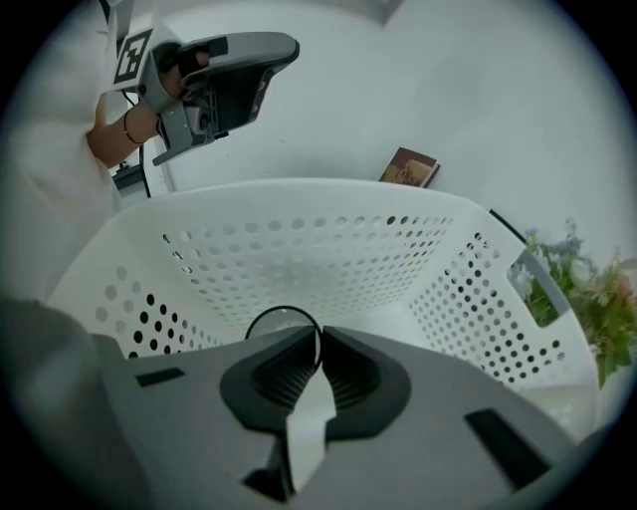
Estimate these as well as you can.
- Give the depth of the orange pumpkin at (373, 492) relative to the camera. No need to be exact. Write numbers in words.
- not found
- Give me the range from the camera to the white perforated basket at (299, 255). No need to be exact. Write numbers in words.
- thirteen centimetres
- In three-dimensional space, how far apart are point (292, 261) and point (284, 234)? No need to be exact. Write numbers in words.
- three centimetres
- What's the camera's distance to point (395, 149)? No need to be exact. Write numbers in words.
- forty-four centimetres
